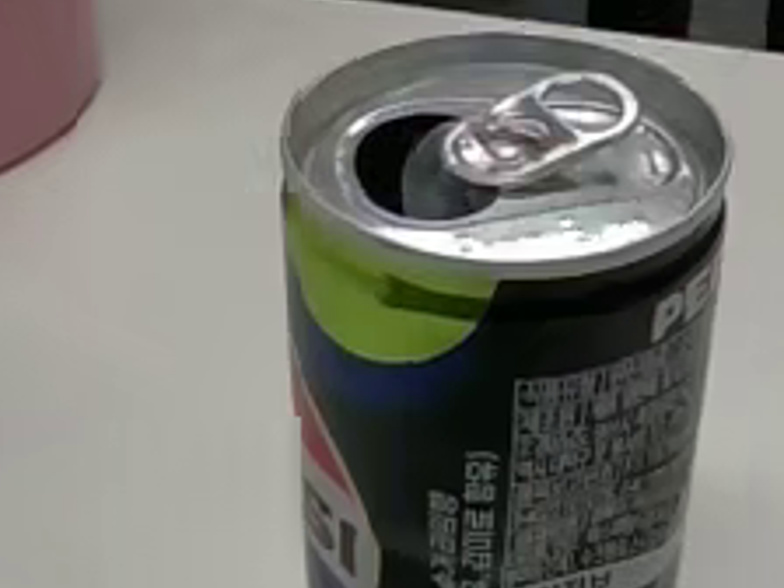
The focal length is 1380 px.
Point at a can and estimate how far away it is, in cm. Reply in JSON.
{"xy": [505, 428], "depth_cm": 15.3}
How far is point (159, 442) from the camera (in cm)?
26.6
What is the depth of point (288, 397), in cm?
27.8
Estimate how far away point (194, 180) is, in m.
0.346
